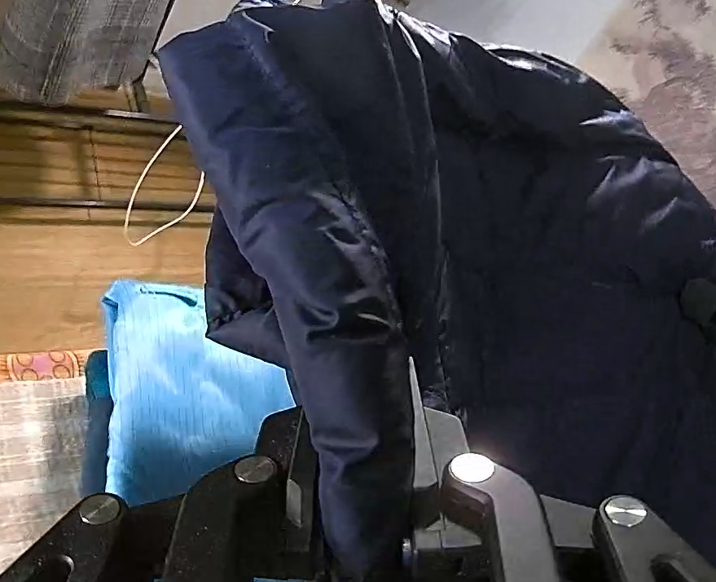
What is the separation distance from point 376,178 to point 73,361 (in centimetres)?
31.7

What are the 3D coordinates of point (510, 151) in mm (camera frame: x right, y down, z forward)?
(63, -57, 194)

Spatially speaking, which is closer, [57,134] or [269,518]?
[269,518]

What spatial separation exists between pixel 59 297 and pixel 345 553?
791 millimetres

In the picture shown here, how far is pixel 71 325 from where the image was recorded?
2.288 ft

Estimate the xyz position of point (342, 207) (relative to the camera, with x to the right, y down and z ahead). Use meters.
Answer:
(-0.003, -0.015, 0.091)

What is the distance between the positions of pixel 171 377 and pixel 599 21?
978mm

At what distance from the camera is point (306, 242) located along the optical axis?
84 millimetres

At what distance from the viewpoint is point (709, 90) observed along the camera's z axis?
66.1 centimetres

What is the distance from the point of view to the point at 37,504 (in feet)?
0.780

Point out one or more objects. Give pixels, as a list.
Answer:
- jacket (521, 235)

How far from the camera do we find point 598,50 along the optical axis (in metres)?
0.814

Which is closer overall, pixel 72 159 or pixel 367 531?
pixel 367 531

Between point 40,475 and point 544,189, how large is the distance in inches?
12.58

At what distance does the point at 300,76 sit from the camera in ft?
0.331

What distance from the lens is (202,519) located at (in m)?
0.069

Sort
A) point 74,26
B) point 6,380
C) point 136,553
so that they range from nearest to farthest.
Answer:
point 136,553 < point 6,380 < point 74,26

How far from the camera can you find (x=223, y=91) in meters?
0.091
